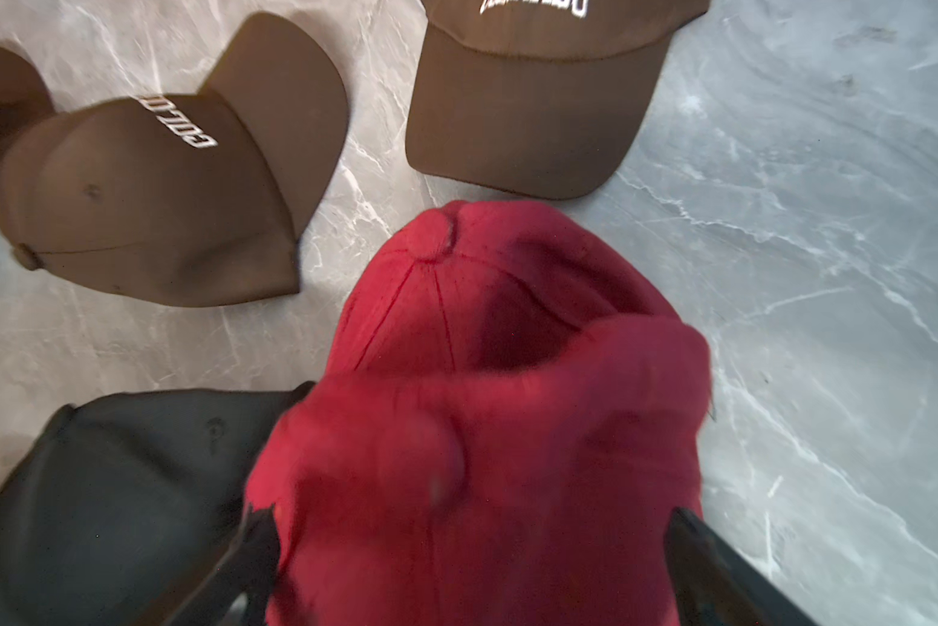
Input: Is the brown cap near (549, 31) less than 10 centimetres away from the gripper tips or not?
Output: no
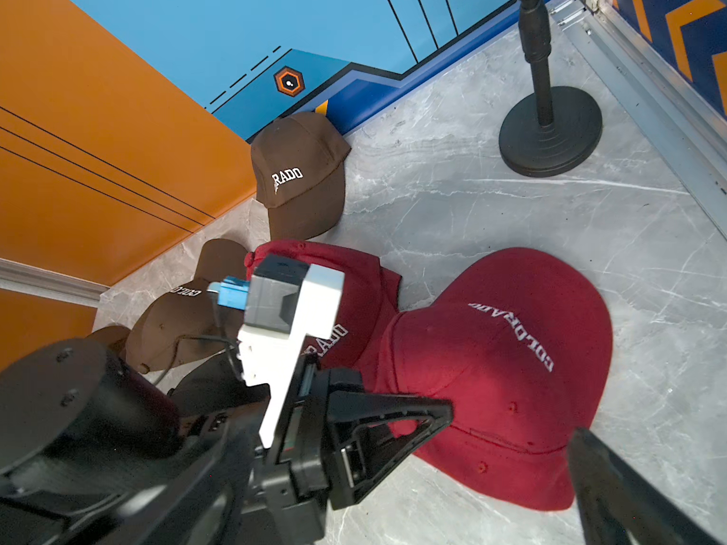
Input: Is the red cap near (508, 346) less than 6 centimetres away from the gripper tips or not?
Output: no
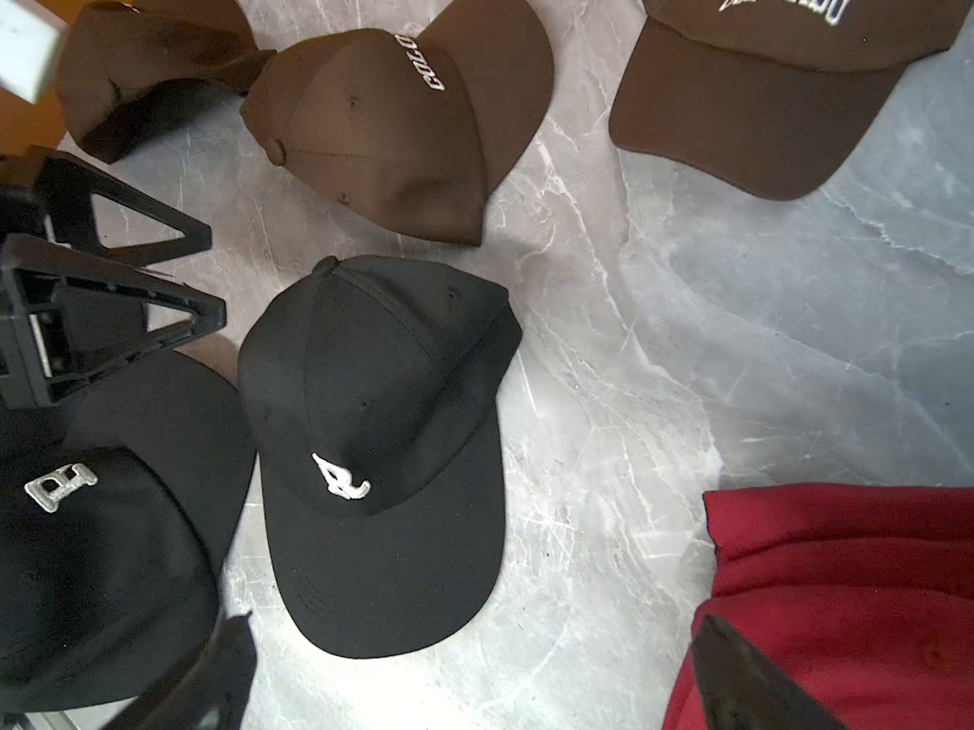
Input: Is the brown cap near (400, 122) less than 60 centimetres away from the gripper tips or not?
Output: yes
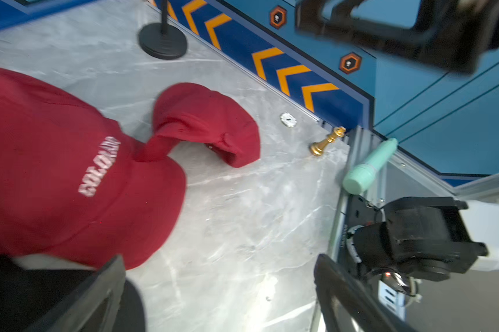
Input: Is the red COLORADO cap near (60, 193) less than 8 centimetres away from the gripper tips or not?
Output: no
